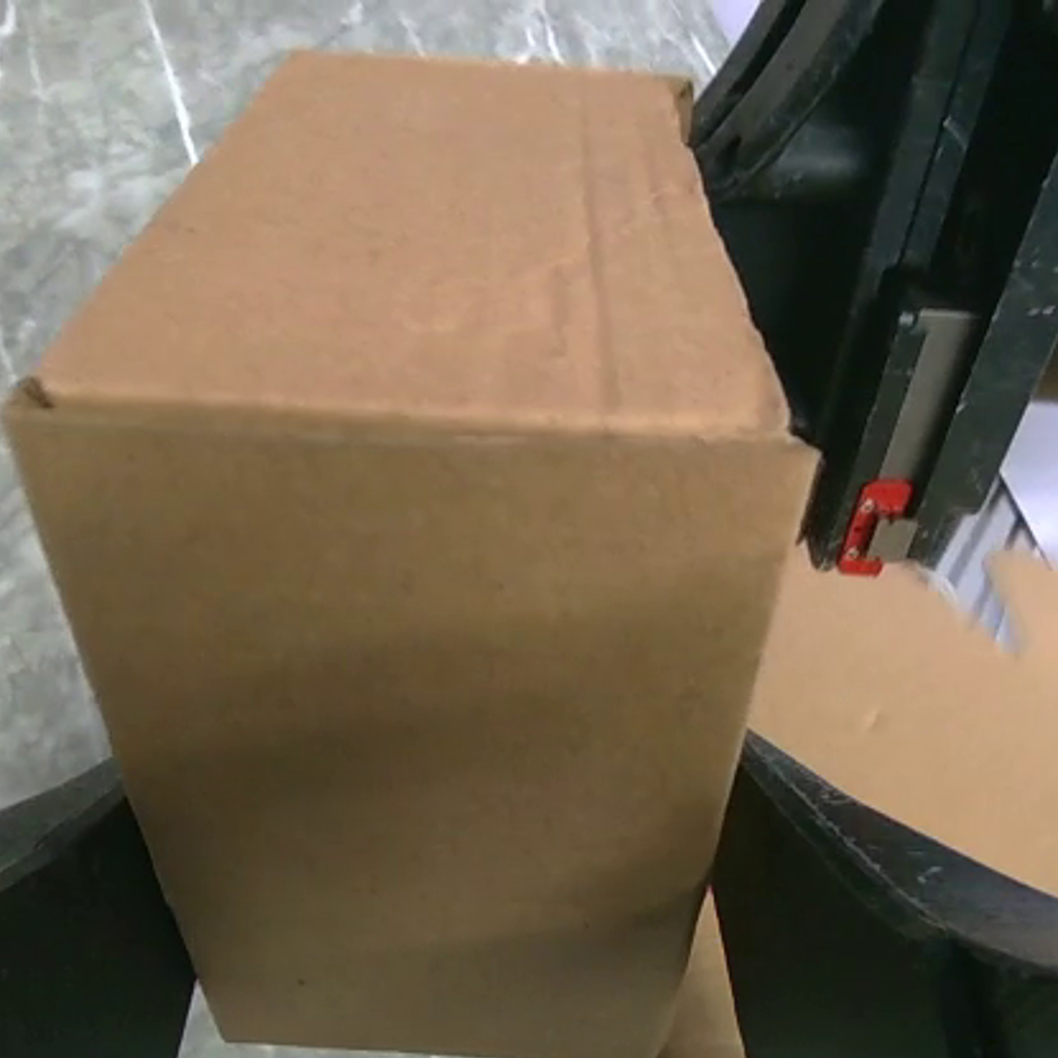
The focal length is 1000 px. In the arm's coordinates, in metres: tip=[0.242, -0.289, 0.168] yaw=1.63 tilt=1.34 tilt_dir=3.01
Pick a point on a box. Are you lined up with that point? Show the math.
Box: at (416, 478)
Spot straight below the gripper: (108, 851)
Error right in the picture ≈ -0.052 m, ignoring height (the point only appears right of the landing spot because of the viewpoint)
Error up in the picture ≈ -0.003 m
Picture right, in the arm's axes = (cos(yaw), sin(yaw)) = (cos(1.63), sin(1.63)) = (-0.059, 0.998)
Picture up, in the arm's axes = (-sin(yaw), cos(yaw)) = (-0.998, -0.059)
Move = error right × picture right + error up × picture up = -0.052 × (-0.059, 0.998) + (-0.003) × (-0.998, -0.059) = (0.006, -0.052) m
New position = tip + move = (0.242, -0.289) + (0.006, -0.052) = (0.248, -0.341) m
Distance to move = √(0.006² + (-0.052)²) = 0.052 m
Lined up (within 0.02 m)? 0.052 ≥ 0.02, so no
